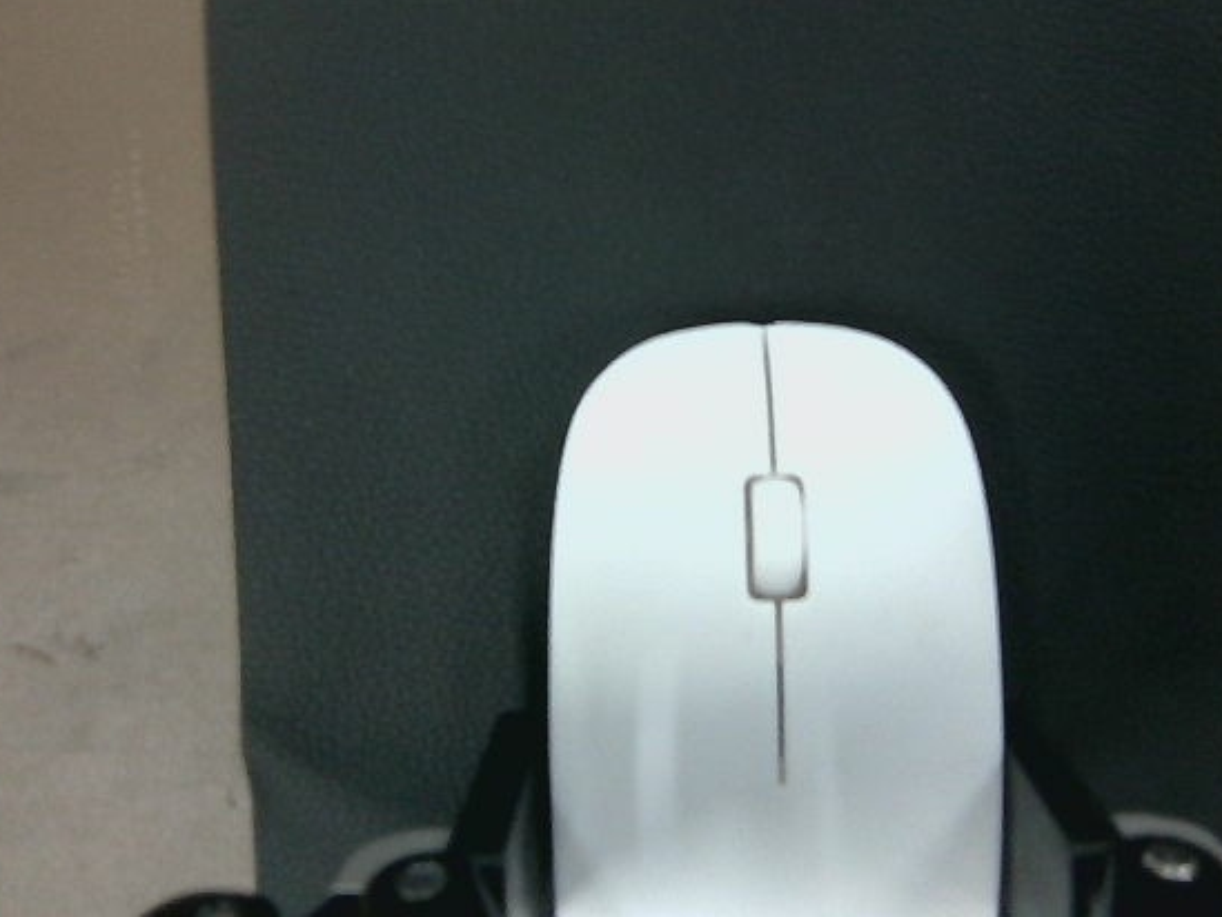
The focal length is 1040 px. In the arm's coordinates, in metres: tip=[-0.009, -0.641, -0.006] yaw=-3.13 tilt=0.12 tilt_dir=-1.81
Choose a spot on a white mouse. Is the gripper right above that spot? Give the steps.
White mouse: pixel (773, 630)
Spot straight below the gripper: (759, 755)
Gap right in the picture ≈ -0.001 m
Gap up in the picture ≈ 0.026 m
Picture right, in the arm's axes = (cos(yaw), sin(yaw)) = (cos(-3.13), sin(-3.13)) = (-1.000, -0.012)
Picture up, in the arm's axes = (-sin(yaw), cos(yaw)) = (0.012, -1.000)
Move = gap right × picture right + gap up × picture up = -0.001 × (-1.000, -0.012) + 0.026 × (0.012, -1.000) = (0.001, -0.026) m
Target = tip + move = (-0.009, -0.641) + (0.001, -0.026) = (-0.008, -0.667) m
Distance to move = √(0.001² + (-0.026)²) = 0.026 m
Lined up (within 0.02 m)? 0.026 ≥ 0.02, so no
